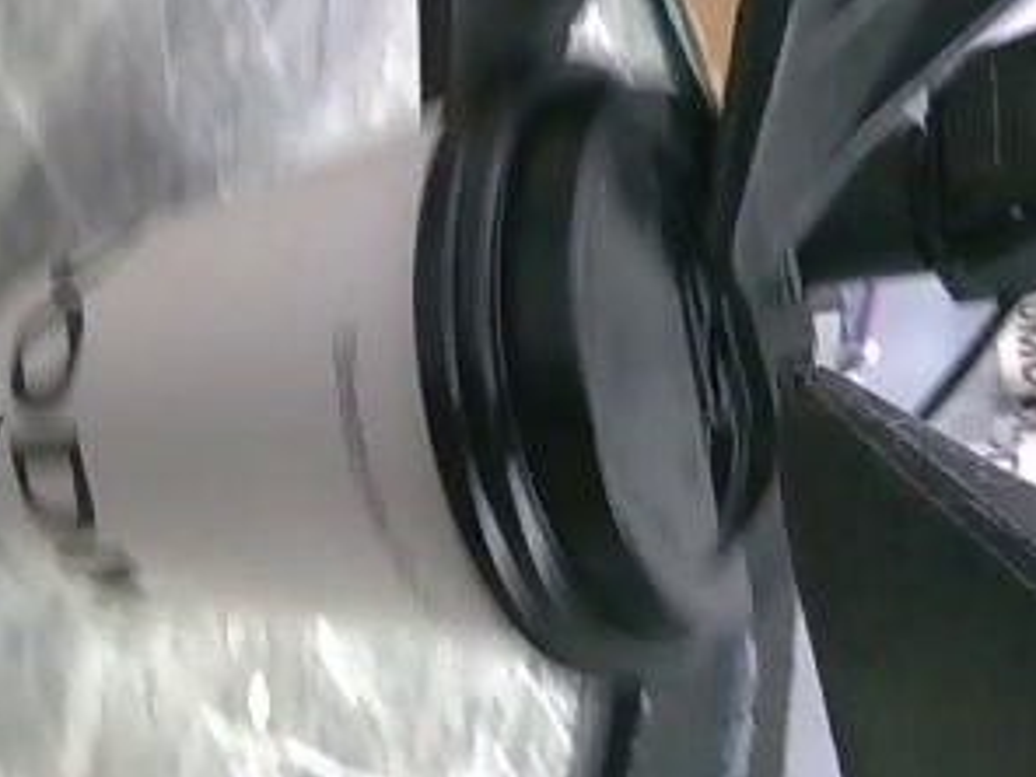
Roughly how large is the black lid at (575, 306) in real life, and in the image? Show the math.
Real size ≈ 7.7 cm
Edges: (523, 89), (664, 667)
Size in the image = sqrt((664 - 523)^2 + (667 - 89)^2) = 595 px
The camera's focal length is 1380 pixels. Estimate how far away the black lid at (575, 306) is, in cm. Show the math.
Distance from the camera = focal length * real size / size in the image = 1380 * 7.7 / 595 = 17.9 cm
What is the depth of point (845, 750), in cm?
12.3
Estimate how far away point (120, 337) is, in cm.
20.9
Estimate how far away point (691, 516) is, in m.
0.178
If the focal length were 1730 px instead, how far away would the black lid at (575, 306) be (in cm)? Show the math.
Distance from the camera = focal length * real size / size in the image = 1730 * 7.7 / 595 = 22.4 cm
